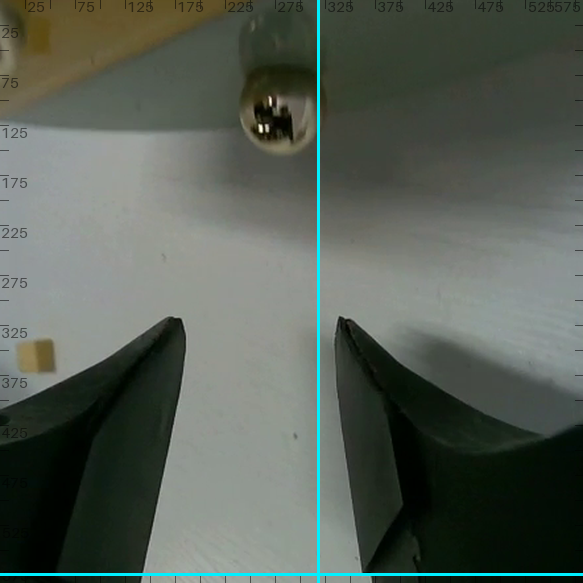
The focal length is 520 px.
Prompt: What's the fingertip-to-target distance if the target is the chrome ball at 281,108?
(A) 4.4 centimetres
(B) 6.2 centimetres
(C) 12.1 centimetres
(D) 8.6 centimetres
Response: (B)

